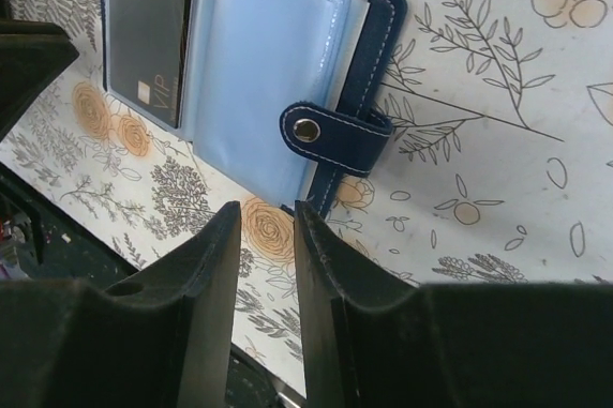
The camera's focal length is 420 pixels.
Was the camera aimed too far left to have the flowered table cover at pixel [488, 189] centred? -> yes
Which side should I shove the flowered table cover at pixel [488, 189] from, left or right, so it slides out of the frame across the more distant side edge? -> right
